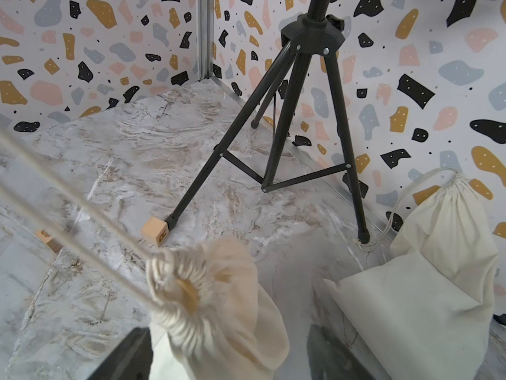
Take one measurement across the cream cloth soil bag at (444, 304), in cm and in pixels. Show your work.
True size ≈ 17.1 cm
Edges: (375, 355), (495, 267)
Size in the image = √((495 - 375)² + (355 - 267)²) = 149 px
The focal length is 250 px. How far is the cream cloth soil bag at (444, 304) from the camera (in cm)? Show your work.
Distance from the camera = focal length × true size / size in the image = 250 × 17.1 / 149 = 28.7 cm
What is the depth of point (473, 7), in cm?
29.3
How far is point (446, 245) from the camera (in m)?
0.341
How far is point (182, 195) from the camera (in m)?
0.466
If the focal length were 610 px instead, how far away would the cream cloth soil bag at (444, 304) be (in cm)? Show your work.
Distance from the camera = focal length × true size / size in the image = 610 × 17.1 / 149 = 70.0 cm
